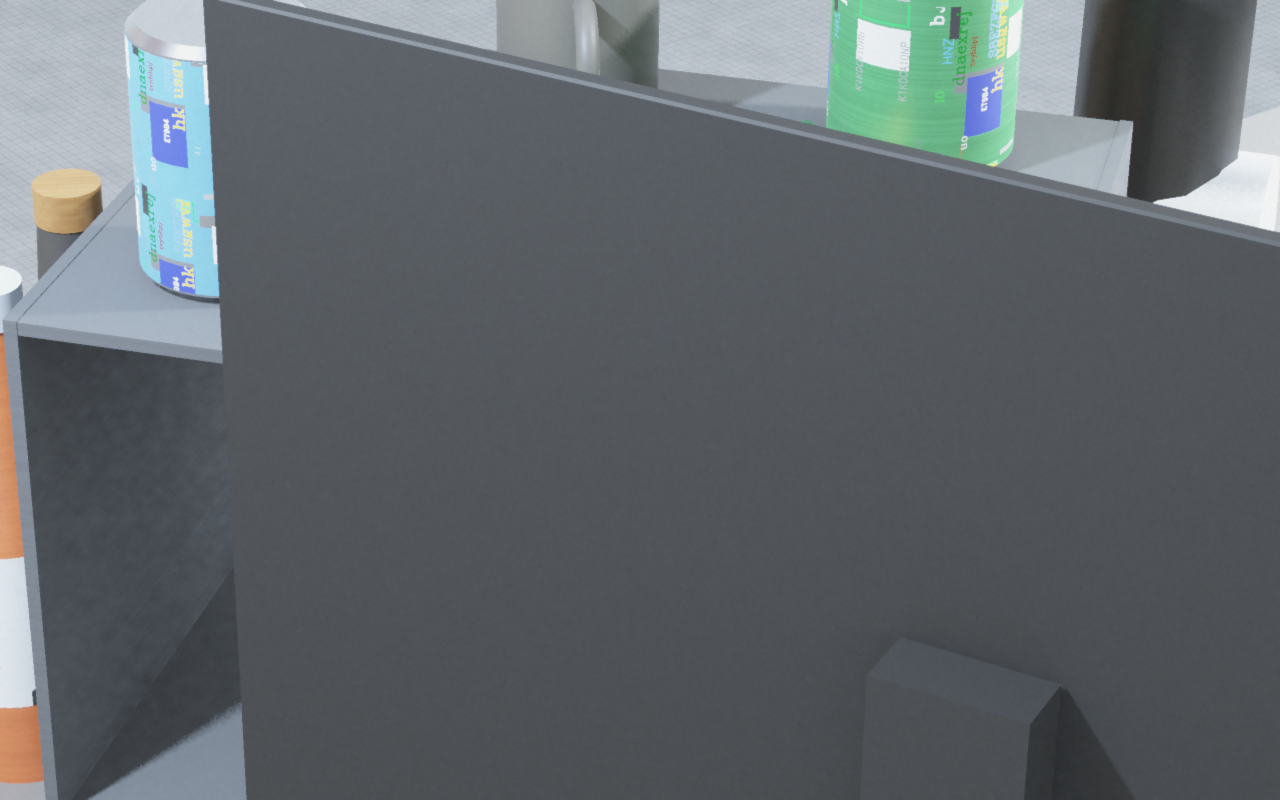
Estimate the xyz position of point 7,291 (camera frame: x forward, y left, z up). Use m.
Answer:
(1.376, 0.259, 0.044)

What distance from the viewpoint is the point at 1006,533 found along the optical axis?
103.2cm

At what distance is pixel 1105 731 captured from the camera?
1046 millimetres

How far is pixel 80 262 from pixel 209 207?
0.083m

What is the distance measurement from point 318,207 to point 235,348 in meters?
0.073

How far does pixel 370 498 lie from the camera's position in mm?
1155

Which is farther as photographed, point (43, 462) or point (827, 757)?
point (43, 462)

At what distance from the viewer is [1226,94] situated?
1.589m

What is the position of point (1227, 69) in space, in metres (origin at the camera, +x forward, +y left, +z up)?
(1.584, -0.277, 0.156)

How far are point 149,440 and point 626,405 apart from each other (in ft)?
1.487

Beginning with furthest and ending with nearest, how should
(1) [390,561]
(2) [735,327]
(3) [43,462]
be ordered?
(3) [43,462] > (1) [390,561] > (2) [735,327]

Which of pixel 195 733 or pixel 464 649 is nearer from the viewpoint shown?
pixel 464 649

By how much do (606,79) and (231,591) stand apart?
0.618m

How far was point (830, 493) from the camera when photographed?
1058mm

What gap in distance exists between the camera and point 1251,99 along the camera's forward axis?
4043 mm

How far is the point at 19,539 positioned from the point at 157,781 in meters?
0.129

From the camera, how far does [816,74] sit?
13.427ft

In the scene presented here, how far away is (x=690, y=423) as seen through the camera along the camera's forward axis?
3.522 ft

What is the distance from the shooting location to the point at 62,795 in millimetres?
1438

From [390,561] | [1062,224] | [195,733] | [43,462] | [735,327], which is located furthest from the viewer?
[195,733]

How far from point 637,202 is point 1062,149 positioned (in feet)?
1.549

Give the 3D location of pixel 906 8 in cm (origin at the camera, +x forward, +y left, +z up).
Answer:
(139.9, -11.1, 16.3)
